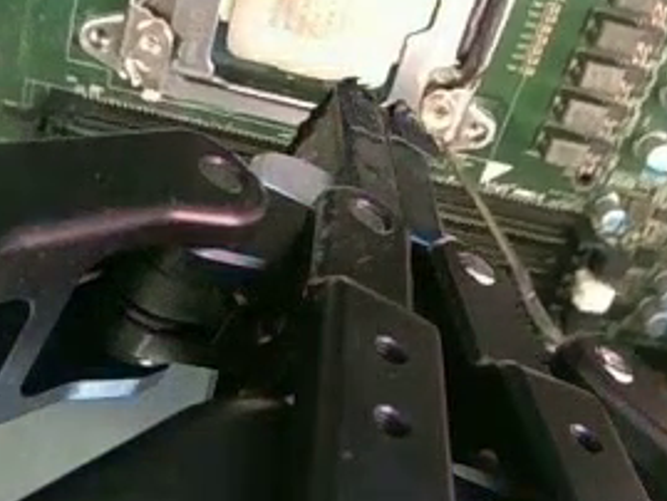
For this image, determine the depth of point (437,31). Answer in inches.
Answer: Roughly 9 in.
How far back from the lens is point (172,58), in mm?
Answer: Its depth is about 225 mm.
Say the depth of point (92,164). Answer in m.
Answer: Depth: 0.10 m.
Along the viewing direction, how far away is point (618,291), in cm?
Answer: That's 27 cm.
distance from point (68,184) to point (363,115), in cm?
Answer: It's about 7 cm.
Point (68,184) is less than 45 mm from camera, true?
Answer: No
